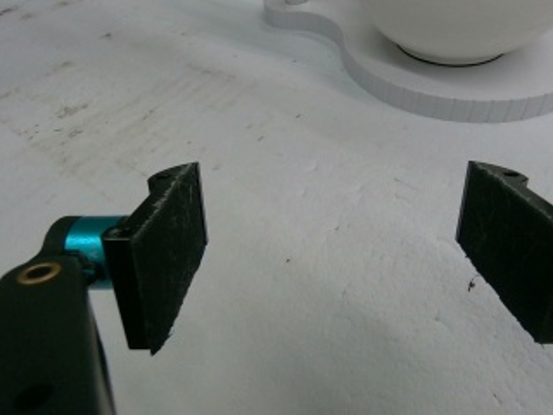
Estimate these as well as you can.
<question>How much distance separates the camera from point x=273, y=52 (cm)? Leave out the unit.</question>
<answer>29.4</answer>
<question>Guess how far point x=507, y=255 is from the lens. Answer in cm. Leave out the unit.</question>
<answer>8.6</answer>
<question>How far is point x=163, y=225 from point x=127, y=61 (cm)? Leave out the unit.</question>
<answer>27.8</answer>
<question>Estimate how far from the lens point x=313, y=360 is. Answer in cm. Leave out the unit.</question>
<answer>13.8</answer>
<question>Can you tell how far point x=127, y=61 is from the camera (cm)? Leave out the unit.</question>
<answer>31.6</answer>
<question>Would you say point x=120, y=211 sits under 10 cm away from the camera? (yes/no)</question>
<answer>No</answer>
